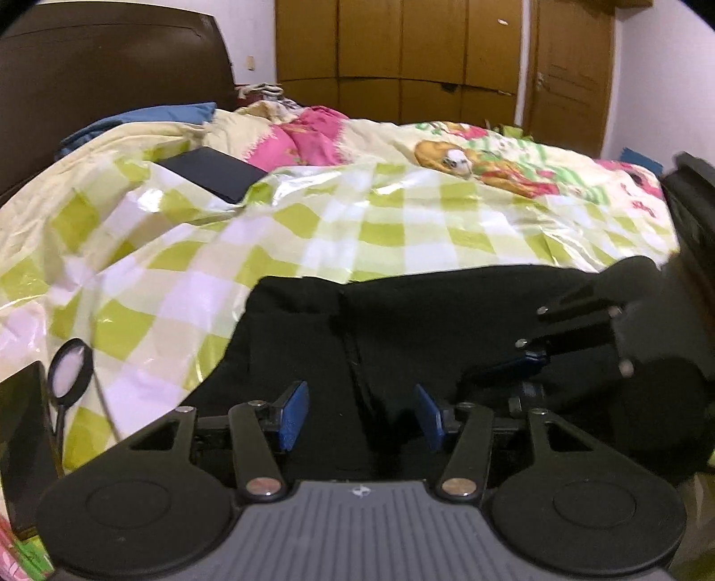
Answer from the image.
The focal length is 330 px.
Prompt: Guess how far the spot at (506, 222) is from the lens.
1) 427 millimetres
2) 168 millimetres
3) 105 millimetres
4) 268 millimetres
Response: 1

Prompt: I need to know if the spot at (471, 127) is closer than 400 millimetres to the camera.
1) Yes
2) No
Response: 2

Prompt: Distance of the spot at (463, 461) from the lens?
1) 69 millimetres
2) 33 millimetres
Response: 1

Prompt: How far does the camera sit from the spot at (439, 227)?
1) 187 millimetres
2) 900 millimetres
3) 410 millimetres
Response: 3

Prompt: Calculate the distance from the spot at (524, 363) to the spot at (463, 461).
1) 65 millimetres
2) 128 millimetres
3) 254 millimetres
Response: 2

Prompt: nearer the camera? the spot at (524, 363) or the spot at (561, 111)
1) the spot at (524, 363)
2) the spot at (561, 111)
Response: 1

